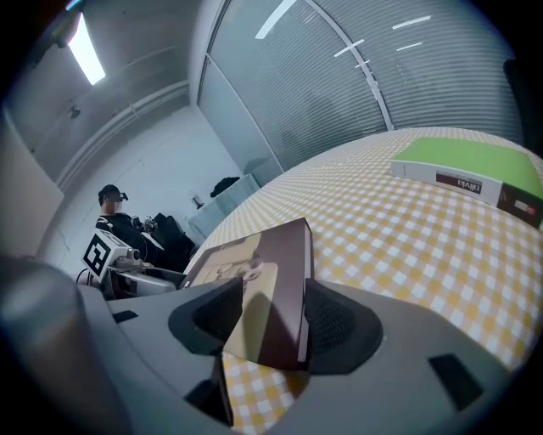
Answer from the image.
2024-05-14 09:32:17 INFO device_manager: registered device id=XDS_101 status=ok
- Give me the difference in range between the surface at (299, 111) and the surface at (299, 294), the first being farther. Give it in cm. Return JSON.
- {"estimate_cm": 70.6}
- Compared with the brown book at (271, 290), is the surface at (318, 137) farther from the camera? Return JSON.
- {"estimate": true}
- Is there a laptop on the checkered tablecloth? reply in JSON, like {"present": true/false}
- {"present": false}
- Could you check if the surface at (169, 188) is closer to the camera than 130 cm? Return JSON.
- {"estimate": false}
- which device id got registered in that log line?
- The registered device id is XDS_101.
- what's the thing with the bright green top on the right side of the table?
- It looks like a thick book or a book-shaped box with a green cover.
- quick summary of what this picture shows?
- A wide-angle view of a gripper at a brown book on a yellow-and-white checkered tablecloth, with a green-topped book or box nearby and a person in a cap in the background.
